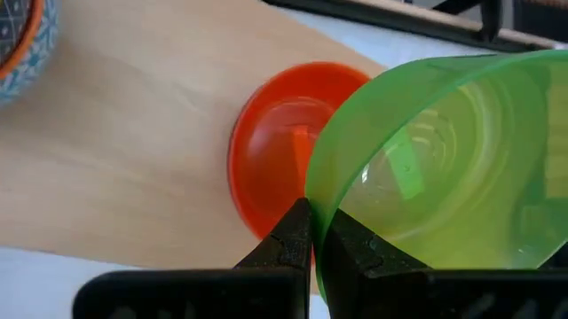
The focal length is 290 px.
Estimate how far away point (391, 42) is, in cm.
45.8
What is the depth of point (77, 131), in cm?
16.8
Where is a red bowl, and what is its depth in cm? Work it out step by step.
Position in the image: (280, 151)
Opposite edges: (239, 212), (323, 62)
Apparent size = √((323 − 239)² + (212 − 62)²) = 172 px
Actual size ≈ 11.9 cm
Depth = focal length × actual size / apparent size = 290 × 11.9 / 172 = 20.1 cm
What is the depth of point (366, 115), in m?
0.09
